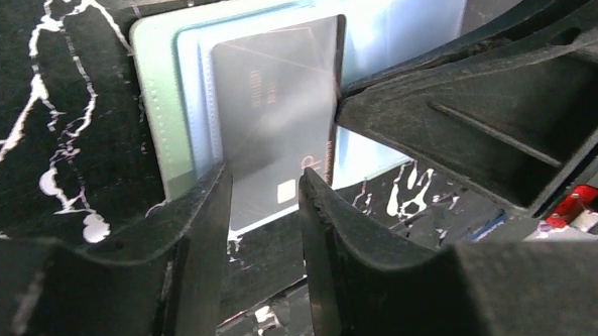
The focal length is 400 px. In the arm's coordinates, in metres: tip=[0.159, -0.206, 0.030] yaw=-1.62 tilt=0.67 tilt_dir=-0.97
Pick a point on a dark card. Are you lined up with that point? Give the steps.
Dark card: pixel (276, 102)
Where the gripper would land if it went straight down: (253, 164)
Error right in the picture ~ 0.010 m
Error up in the picture ~ 0.026 m
Picture right, in the arm's axes = (cos(yaw), sin(yaw)) = (cos(-1.62), sin(-1.62)) = (-0.049, -0.999)
Picture up, in the arm's axes = (-sin(yaw), cos(yaw)) = (0.999, -0.049)
Move = error right * picture right + error up * picture up = 0.010 * (-0.049, -0.999) + 0.026 * (0.999, -0.049) = (0.025, -0.011) m
Target = tip + move = (0.159, -0.206) + (0.025, -0.011) = (0.184, -0.217) m
Length of the move = sqrt(0.025**2 + (-0.011)**2) = 0.027 m
Lined up (within 0.02 m)? 0.027 >= 0.02, so no
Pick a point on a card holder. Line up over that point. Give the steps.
Card holder: pixel (406, 11)
Where the gripper would land if it went straight down: (253, 164)
Error right in the picture ~ 0.077 m
Error up in the picture ~ 0.051 m
Picture right, in the arm's axes = (cos(yaw), sin(yaw)) = (cos(-1.62), sin(-1.62)) = (-0.049, -0.999)
Picture up, in the arm's axes = (-sin(yaw), cos(yaw)) = (0.999, -0.049)
Move = error right * picture right + error up * picture up = 0.077 * (-0.049, -0.999) + 0.051 * (0.999, -0.049) = (0.047, -0.079) m
Target = tip + move = (0.159, -0.206) + (0.047, -0.079) = (0.206, -0.285) m
Length of the move = sqrt(0.047**2 + (-0.079)**2) = 0.092 m
Already lined up (within 0.02 m)? 0.092 >= 0.02, so no
